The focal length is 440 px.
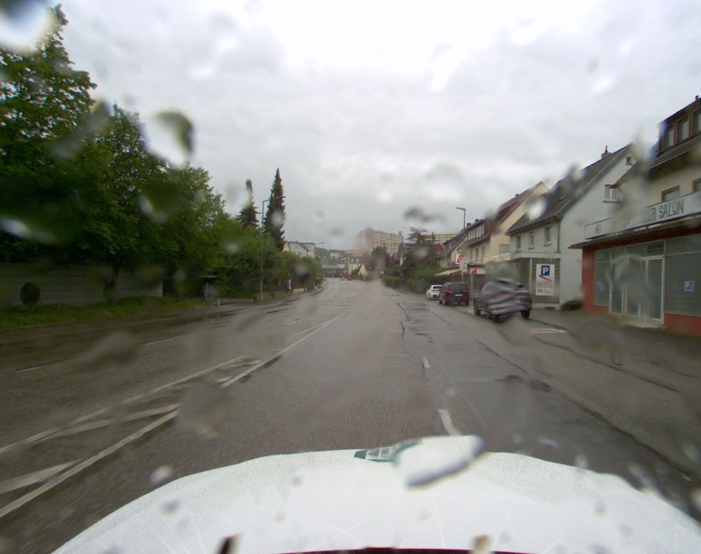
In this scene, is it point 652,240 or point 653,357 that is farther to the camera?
point 652,240

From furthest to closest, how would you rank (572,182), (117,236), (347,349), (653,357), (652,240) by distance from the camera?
1. (572,182)
2. (117,236)
3. (652,240)
4. (347,349)
5. (653,357)

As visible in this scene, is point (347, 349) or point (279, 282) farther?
point (279, 282)

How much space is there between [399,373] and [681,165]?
15.7 m

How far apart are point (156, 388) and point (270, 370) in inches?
79.3

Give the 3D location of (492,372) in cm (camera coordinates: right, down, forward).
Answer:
(251, 166, 746)

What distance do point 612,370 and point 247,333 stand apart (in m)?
10.7

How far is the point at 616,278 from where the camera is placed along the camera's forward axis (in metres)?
16.8

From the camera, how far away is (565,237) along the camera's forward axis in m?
27.3

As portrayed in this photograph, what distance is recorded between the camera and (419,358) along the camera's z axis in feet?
29.8

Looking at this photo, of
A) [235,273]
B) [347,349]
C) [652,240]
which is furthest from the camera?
[235,273]

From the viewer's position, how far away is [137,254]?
22.2 meters

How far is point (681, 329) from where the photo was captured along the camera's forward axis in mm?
12688

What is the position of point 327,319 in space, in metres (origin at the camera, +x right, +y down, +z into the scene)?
(-0.96, 1.87, 19.52)

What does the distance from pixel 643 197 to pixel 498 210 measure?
92.0 ft

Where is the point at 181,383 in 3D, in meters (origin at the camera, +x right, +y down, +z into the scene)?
(-2.66, 1.67, 7.16)

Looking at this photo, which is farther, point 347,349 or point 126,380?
point 347,349

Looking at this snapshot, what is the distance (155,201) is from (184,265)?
697cm

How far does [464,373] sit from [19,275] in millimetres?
19284

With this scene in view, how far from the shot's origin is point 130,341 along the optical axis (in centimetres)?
1243

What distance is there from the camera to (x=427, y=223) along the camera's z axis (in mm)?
78747

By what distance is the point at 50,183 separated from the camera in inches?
599

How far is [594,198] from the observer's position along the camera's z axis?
1076 inches
